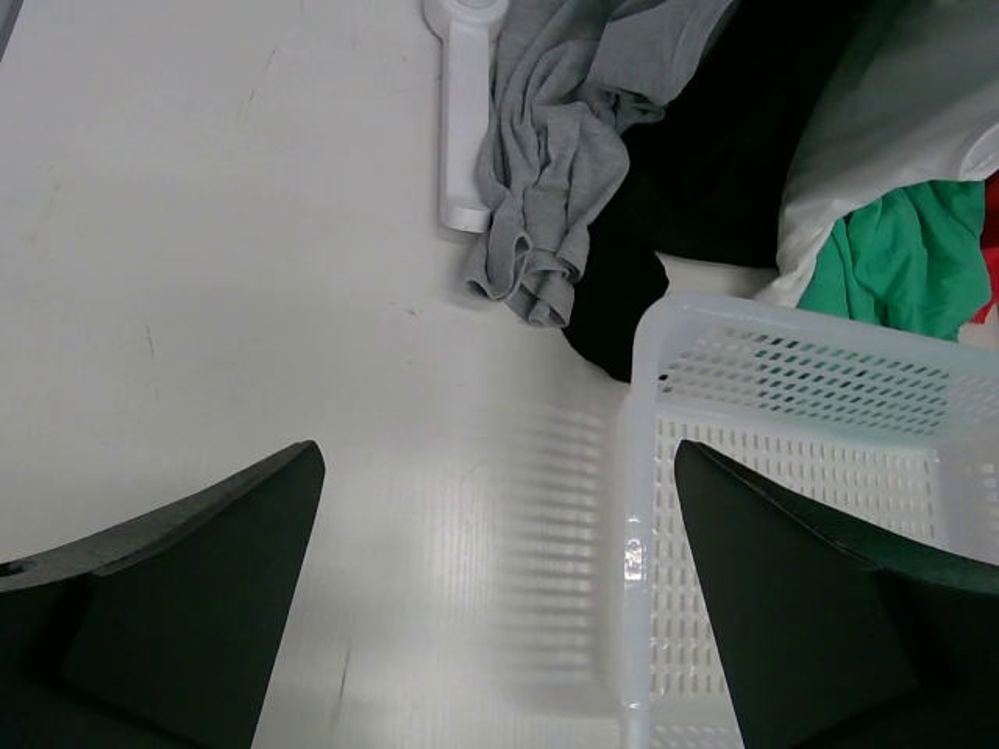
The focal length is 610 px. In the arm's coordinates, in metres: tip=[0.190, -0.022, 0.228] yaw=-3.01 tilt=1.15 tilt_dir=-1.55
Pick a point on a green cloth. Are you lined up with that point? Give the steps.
Green cloth: at (899, 264)
Spot straight below the gripper: (409, 506)
Offset right in the picture ≈ 0.345 m
Offset up in the picture ≈ 0.173 m
Picture right, in the arm's axes = (cos(yaw), sin(yaw)) = (cos(-3.01), sin(-3.01)) = (-0.991, -0.131)
Picture up, in the arm's axes = (-sin(yaw), cos(yaw)) = (0.131, -0.991)
Move = offset right × picture right + offset up × picture up = 0.345 × (-0.991, -0.131) + 0.173 × (0.131, -0.991) = (-0.319, -0.217) m
Goal = tip + move = (0.190, -0.022) + (-0.319, -0.217) = (-0.129, -0.239) m
Length of the move = √((-0.319)² + (-0.217)²) = 0.386 m
Lined up (within 0.02 m)? 0.386 ≥ 0.02, so no
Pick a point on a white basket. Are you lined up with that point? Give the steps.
White basket: at (871, 420)
Spot straight below the gripper: (409, 506)
Offset right in the picture ≈ 0.322 m
Offset up in the picture ≈ 0.061 m
Picture right, in the arm's axes = (cos(yaw), sin(yaw)) = (cos(-3.01), sin(-3.01)) = (-0.991, -0.131)
Picture up, in the arm's axes = (-sin(yaw), cos(yaw)) = (0.131, -0.991)
Move = offset right × picture right + offset up × picture up = 0.322 × (-0.991, -0.131) + 0.061 × (0.131, -0.991) = (-0.311, -0.103) m
Goal = tip + move = (0.190, -0.022) + (-0.311, -0.103) = (-0.121, -0.125) m
Length of the move = √((-0.311)² + (-0.103)²) = 0.328 m
Lined up (within 0.02 m)? 0.328 ≥ 0.02, so no
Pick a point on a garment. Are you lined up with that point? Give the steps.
Garment: at (587, 69)
Spot straight below the gripper: (409, 506)
Offset right in the picture ≈ 0.111 m
Offset up in the picture ≈ 0.302 m
Picture right, in the arm's axes = (cos(yaw), sin(yaw)) = (cos(-3.01), sin(-3.01)) = (-0.991, -0.131)
Picture up, in the arm's axes = (-sin(yaw), cos(yaw)) = (0.131, -0.991)
Move = offset right × picture right + offset up × picture up = 0.111 × (-0.991, -0.131) + 0.302 × (0.131, -0.991) = (-0.070, -0.314) m
Goal = tip + move = (0.190, -0.022) + (-0.070, -0.314) = (0.120, -0.336) m
Length of the move = √((-0.070)² + (-0.314)²) = 0.322 m
Lined up (within 0.02 m)? 0.322 ≥ 0.02, so no
